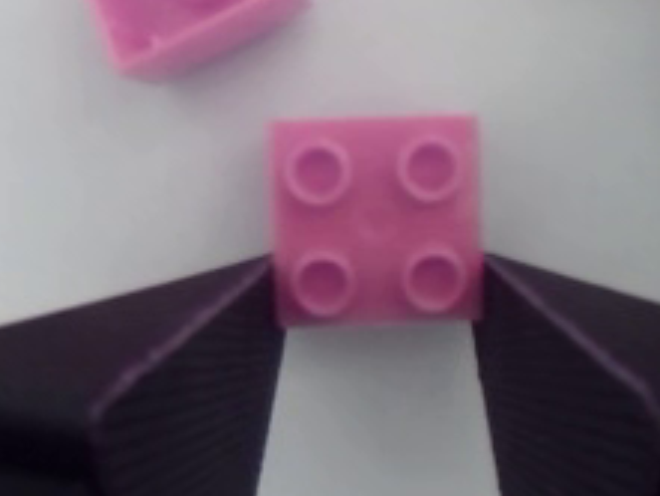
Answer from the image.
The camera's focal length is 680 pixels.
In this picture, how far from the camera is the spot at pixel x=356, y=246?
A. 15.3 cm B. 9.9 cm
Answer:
B
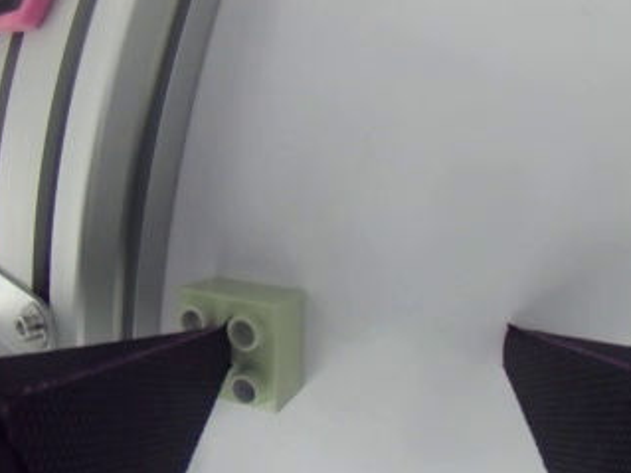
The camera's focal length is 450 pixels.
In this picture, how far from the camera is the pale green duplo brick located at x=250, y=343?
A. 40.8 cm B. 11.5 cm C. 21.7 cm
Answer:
B
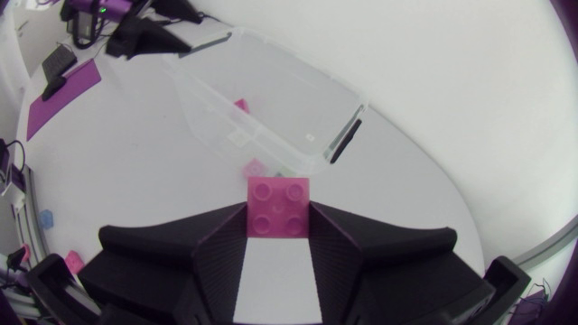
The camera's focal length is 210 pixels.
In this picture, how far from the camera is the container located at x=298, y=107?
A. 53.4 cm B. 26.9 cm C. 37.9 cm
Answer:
C
